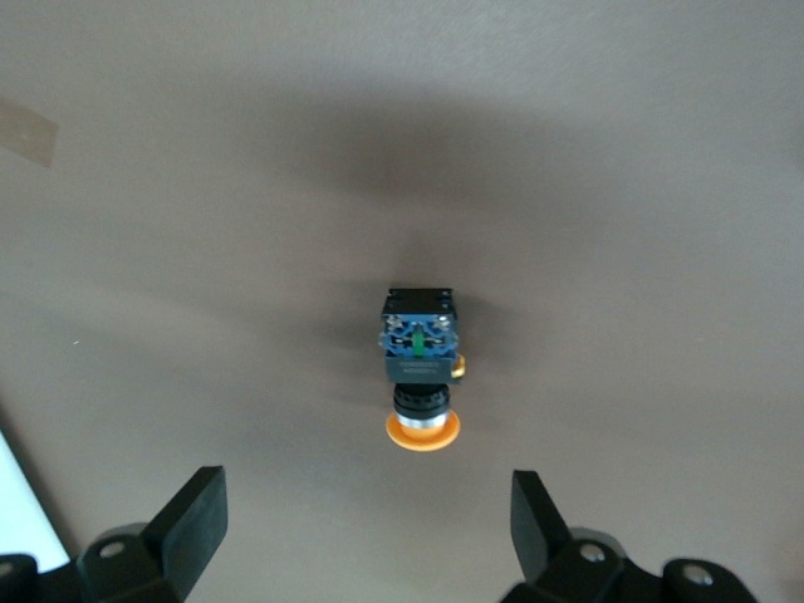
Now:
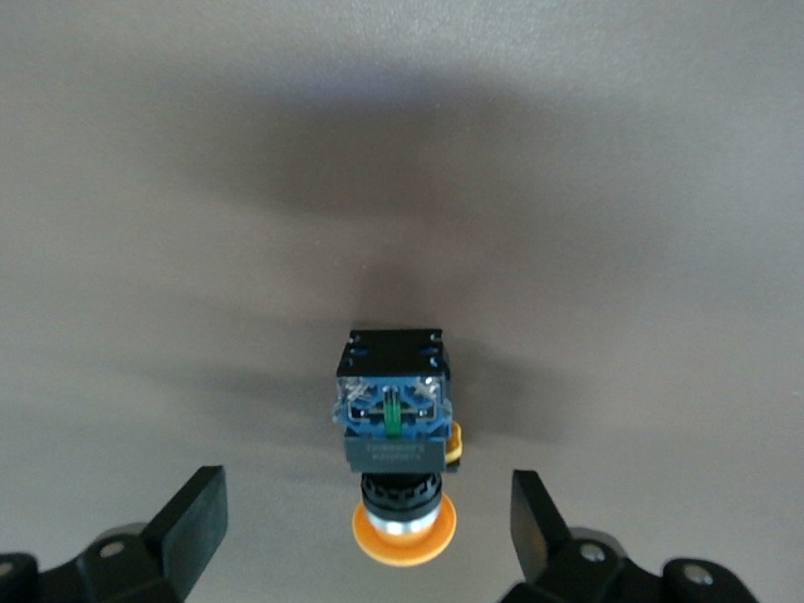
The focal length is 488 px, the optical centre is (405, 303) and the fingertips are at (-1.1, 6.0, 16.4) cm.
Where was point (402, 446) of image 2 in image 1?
[424, 363]
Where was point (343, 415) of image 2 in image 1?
[385, 341]
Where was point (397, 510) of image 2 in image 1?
[419, 410]
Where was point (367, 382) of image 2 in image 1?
[402, 318]
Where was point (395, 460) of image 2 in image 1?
[419, 373]
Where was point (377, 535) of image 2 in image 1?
[404, 431]
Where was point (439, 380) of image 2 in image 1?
[449, 317]
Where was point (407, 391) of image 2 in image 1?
[428, 324]
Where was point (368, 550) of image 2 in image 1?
[397, 441]
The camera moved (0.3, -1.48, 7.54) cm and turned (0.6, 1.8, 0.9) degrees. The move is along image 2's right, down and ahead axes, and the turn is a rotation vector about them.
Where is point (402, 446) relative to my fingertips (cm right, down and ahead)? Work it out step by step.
Match in image 1: (424, 363)
Lens distortion: small
Corrected for the turn = (424, 363) rotated by (-0.6, -1.8, -0.9) degrees = (410, 368)
Parallax in y = 368 - 446 = -78 px
Pixels from centre = 368 - 303 = 65 px
Depth = (focal length * move down - pixels from centre * move ahead) / parallax = (488 * (-1.48) - 65 * 7.54) / (-78) = (-722.24 - 490.1) / (-78) = -1212.34 / (-78) = 15.5 cm
Right of the camera = (x - centre x) * depth / focal length = (402 - 405) * 15.5 / 488 = -0.1 cm
Down from the camera = (y - centre y) * depth / focal length = (446 - 303) * 15.5 / 488 = 4.5 cm
Offset = (right, down, depth) - fingertips = (-0.1, 4.5, 15.5) - (-1.1, 6.0, 16.4) = (1.0, -1.5, -0.9) cm
Between the fingers? maybe
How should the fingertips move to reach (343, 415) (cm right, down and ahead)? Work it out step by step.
Match in image 1: (385, 341)
Lens distortion: small
Corrected for the turn = (385, 341) rotated by (-0.6, -1.8, -0.9) degrees = (370, 347)
Parallax in y = 347 - 415 = -68 px
Pixels from centre = 347 - 303 = 44 px
Depth = (focal length * move down - pixels from centre * move ahead) / parallax = (488 * (-1.48) - 44 * 7.54) / (-68) = (-722.24 - 331.76) / (-68) = -1054 / (-68) = 15.5 cm
Right of the camera = (x - centre x) * depth / focal length = (343 - 405) * 15.5 / 488 = -2.0 cm
Down from the camera = (y - centre y) * depth / focal length = (415 - 303) * 15.5 / 488 = 3.6 cm
Offset = (right, down, depth) - fingertips = (-2.0, 3.6, 15.5) - (-1.1, 6.0, 16.4) = (-0.9, -2.4, -0.9) cm
Between the fingers? no
